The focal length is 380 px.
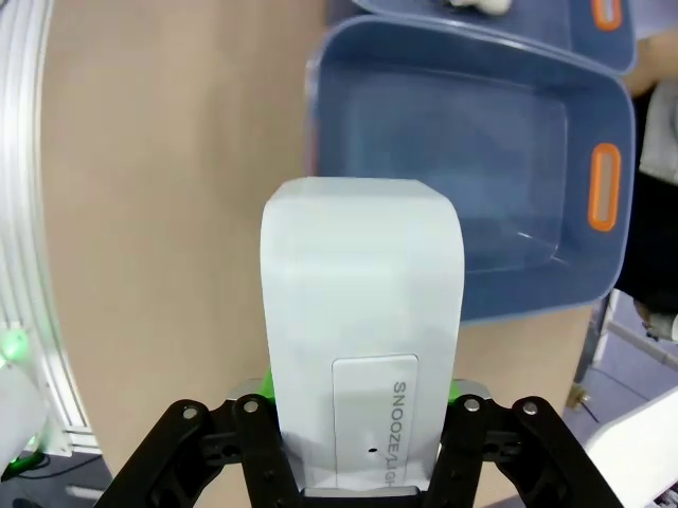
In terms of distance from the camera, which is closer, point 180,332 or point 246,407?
point 246,407

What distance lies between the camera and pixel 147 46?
25.2cm

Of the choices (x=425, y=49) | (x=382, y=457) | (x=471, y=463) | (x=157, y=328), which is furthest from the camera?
(x=157, y=328)

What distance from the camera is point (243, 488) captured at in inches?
14.89

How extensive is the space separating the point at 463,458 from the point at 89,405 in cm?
38.8

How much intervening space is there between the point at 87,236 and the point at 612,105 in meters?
0.472

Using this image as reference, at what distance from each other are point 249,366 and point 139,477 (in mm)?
272

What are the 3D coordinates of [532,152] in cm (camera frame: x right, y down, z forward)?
(18.5, -10.5, 32.9)

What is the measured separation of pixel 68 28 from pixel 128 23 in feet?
0.206

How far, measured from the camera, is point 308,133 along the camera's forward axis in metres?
0.210

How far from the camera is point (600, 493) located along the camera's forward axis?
0.199ft

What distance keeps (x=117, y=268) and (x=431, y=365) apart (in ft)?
0.966

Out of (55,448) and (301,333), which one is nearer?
(301,333)

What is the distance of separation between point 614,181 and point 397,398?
0.317 m

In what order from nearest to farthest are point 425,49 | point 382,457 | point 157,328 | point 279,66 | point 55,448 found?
point 382,457 → point 425,49 → point 279,66 → point 157,328 → point 55,448

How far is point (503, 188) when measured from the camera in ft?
1.093

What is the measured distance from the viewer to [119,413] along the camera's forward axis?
12.86 inches

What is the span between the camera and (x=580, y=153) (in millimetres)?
313

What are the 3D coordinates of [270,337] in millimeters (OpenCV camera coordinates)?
(-16, 18, 88)

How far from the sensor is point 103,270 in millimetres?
291

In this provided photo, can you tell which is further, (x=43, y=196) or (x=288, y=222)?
(x=43, y=196)

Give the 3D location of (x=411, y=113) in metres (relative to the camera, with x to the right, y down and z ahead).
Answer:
(0.060, -0.123, 0.301)

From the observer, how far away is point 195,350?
0.325 meters
